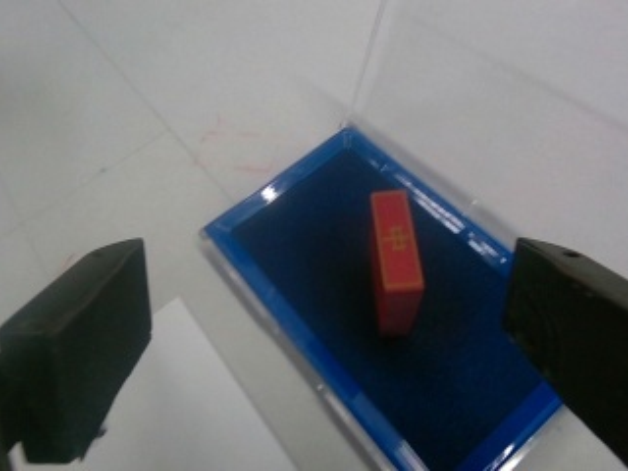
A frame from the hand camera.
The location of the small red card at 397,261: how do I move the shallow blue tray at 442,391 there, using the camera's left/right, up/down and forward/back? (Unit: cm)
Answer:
left 2.0 cm, up 4.3 cm, back 1.9 cm
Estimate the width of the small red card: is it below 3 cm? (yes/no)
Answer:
yes
